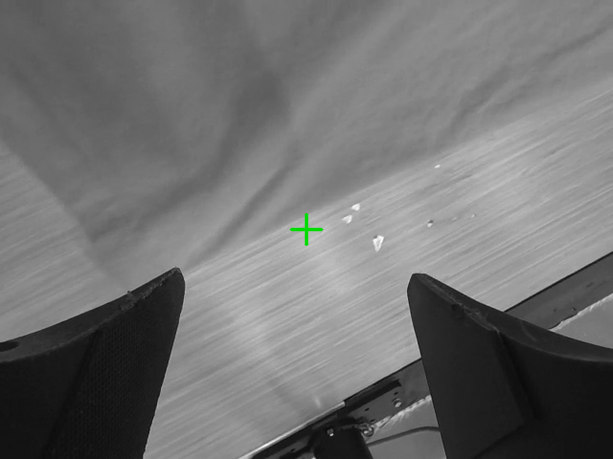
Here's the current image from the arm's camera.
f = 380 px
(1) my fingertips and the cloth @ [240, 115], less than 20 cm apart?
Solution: Yes.
